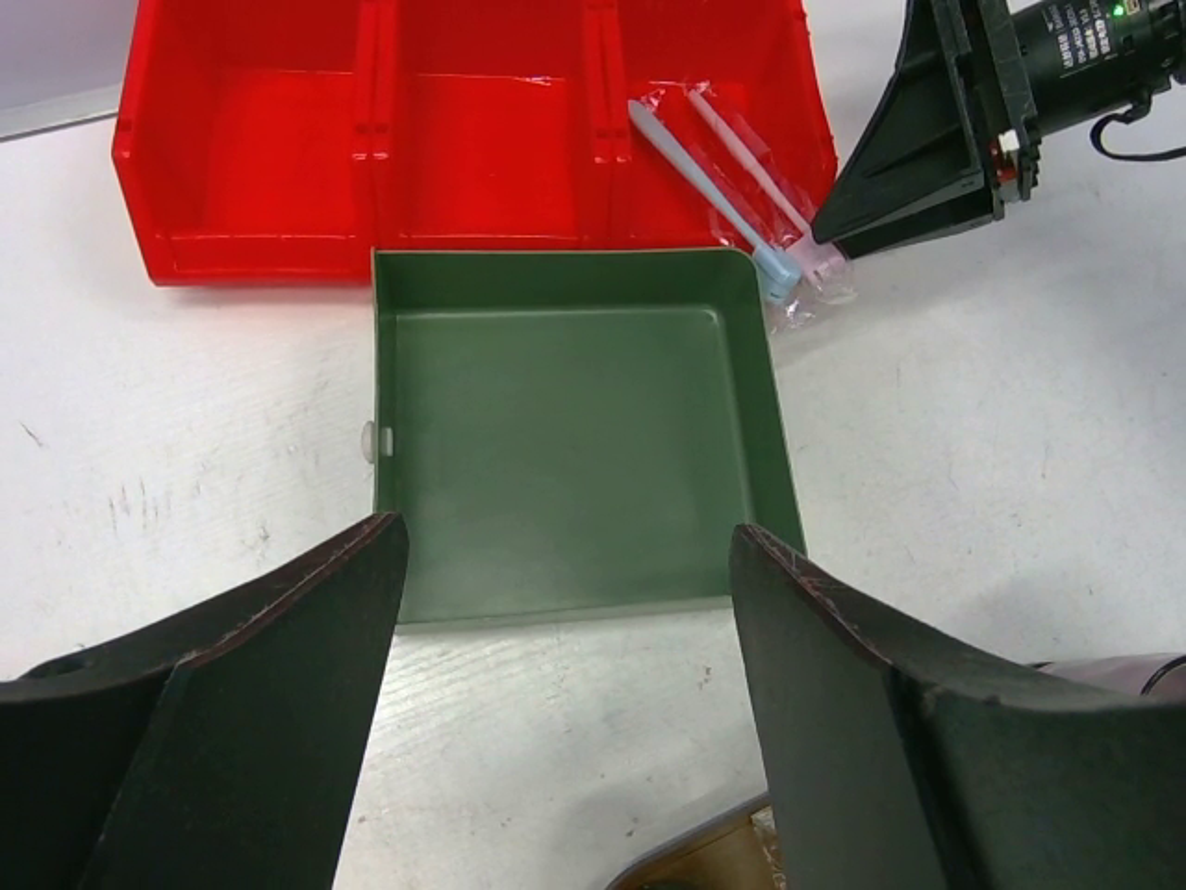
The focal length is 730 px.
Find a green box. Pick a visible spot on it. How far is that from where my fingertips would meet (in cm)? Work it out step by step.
Where the fingertips would meet: at (564, 537), depth ≈ 14.9 cm
Green box: at (579, 425), depth ≈ 40.7 cm
Forward = object depth − fingertip depth = 40.7 − 14.9 = 25.8 cm
Right of the fingertips ≈ -0.1 cm
Down from the fingertips ≈ -3.3 cm
Distance = √(forward² + right² + down²) = √(25.8² + (-0.1)² + (-3.3)²) = 26.0 cm
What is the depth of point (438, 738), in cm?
35.1
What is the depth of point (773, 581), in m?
0.113
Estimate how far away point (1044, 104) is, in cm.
31.7
